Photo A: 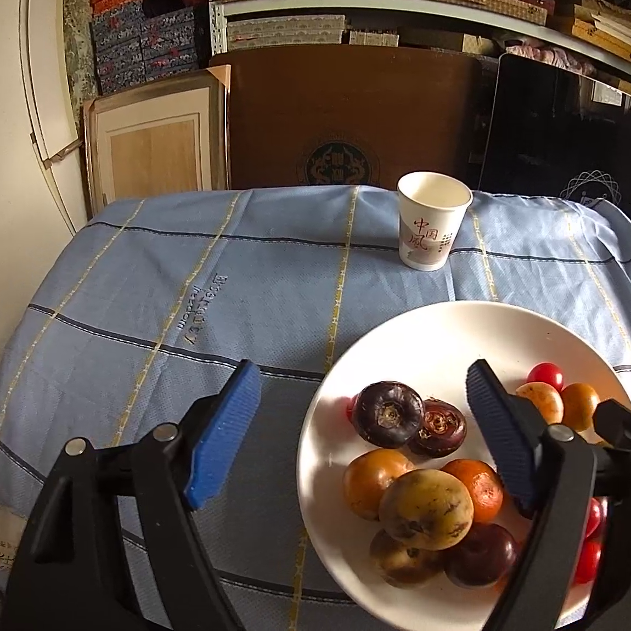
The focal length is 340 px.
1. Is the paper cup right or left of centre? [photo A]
right
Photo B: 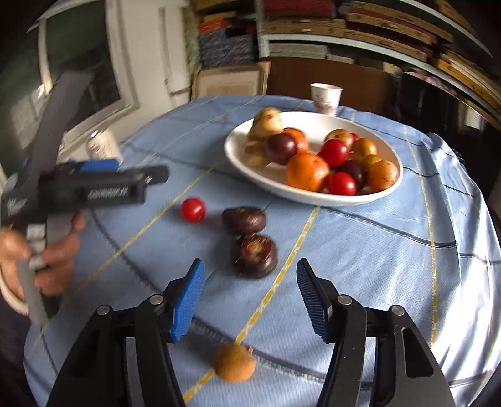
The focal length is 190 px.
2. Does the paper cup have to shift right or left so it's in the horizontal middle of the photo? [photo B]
left
